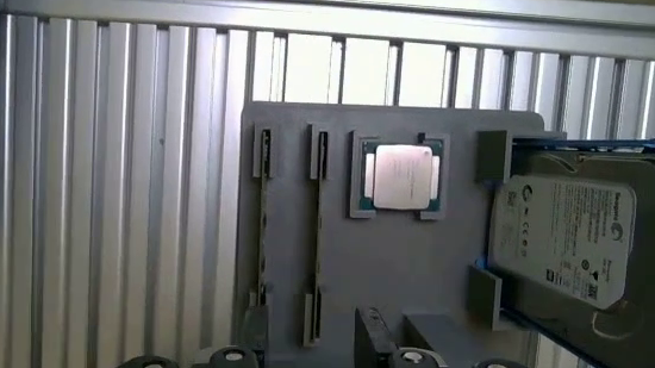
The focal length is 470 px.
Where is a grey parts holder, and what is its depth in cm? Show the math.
Position in the image: (394, 262)
Edges: (238, 242), (484, 251)
Apparent span = sqrt((484 - 238)^2 + (251 - 242)^2) = 246 px
True span: about 17.1 cm
Depth = focal length * true span / apparent span = 470 * 17.1 / 246 = 32.7 cm
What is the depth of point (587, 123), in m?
0.330
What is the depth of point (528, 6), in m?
0.320
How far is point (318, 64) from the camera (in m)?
0.320
